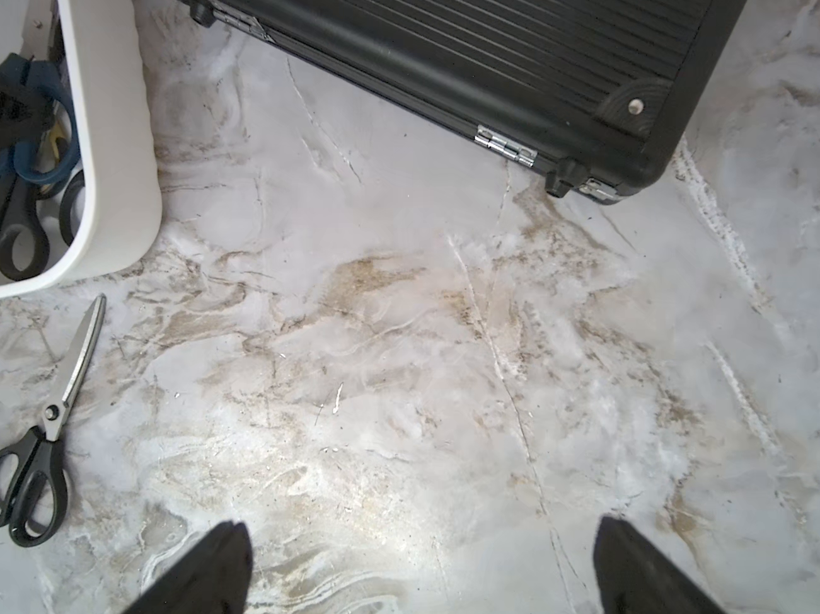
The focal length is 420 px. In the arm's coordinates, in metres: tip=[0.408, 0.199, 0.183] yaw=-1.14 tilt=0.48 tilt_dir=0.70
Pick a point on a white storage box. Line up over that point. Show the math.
White storage box: pixel (117, 121)
Where the gripper would land: (464, 390)
Gap right in the picture ≈ -0.187 m
Gap up in the picture ≈ 0.141 m
Picture right, in the arm's axes = (cos(yaw), sin(yaw)) = (cos(-1.14), sin(-1.14)) = (0.418, -0.909)
Picture up, in the arm's axes = (-sin(yaw), cos(yaw)) = (0.909, 0.418)
Move = gap right × picture right + gap up × picture up = -0.187 × (0.418, -0.909) + 0.141 × (0.909, 0.418) = (0.050, 0.229) m
Target = tip + move = (0.408, 0.199) + (0.050, 0.229) = (0.458, 0.428) m
Length of the move = √(0.050² + 0.229²) = 0.234 m
Lined up already (within 0.02 m)? 0.234 ≥ 0.02, so no
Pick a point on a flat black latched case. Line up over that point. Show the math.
Flat black latched case: pixel (483, 24)
Where the gripper would land: (464, 390)
Gap right in the picture ≈ 0.011 m
Gap up in the picture ≈ 0.165 m
Picture right, in the arm's axes = (cos(yaw), sin(yaw)) = (cos(-1.14), sin(-1.14)) = (0.418, -0.909)
Picture up, in the arm's axes = (-sin(yaw), cos(yaw)) = (0.909, 0.418)
Move = gap right × picture right + gap up × picture up = 0.011 × (0.418, -0.909) + 0.165 × (0.909, 0.418) = (0.155, 0.059) m
Target = tip + move = (0.408, 0.199) + (0.155, 0.059) = (0.563, 0.258) m
Length of the move = √(0.155² + 0.059²) = 0.166 m
Lined up already (within 0.02 m)? 0.166 ≥ 0.02, so no
